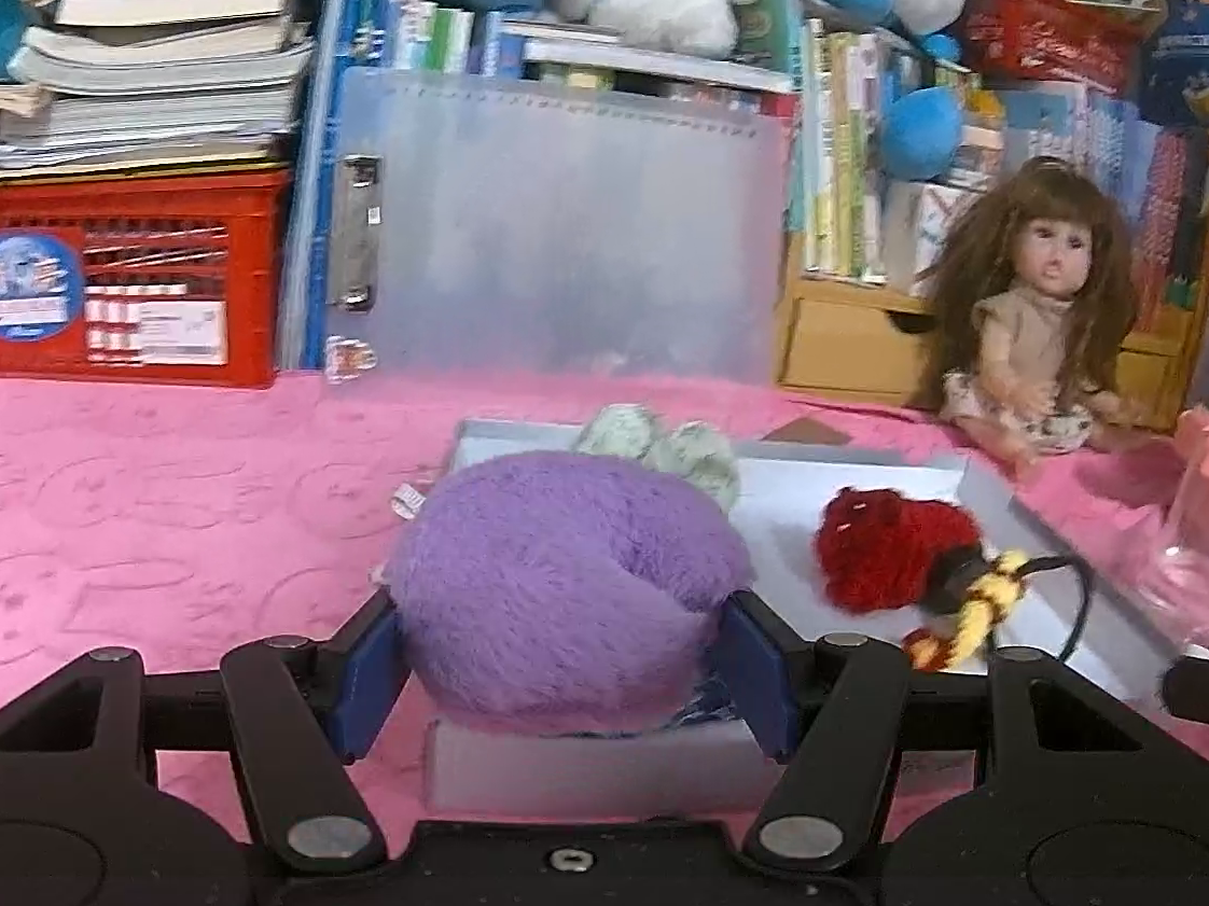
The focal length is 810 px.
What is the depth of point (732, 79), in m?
0.551
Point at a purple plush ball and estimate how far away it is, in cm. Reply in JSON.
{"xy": [558, 588], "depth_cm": 13.0}
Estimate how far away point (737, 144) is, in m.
0.549
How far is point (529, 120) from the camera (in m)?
0.516
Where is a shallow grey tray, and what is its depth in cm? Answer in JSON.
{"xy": [786, 482], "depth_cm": 41.7}
